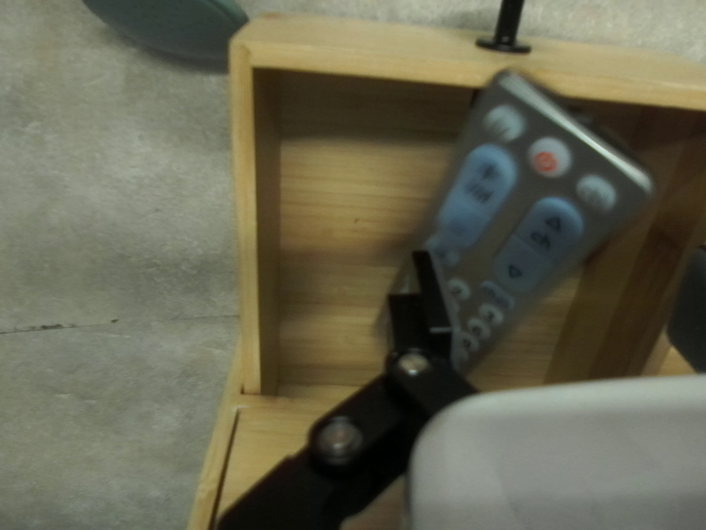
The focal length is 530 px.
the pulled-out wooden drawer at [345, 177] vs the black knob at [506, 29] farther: the pulled-out wooden drawer
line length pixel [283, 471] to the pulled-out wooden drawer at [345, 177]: 14.3 cm
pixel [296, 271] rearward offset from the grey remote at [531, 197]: 9.1 cm
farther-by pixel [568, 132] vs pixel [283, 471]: 3.8 cm
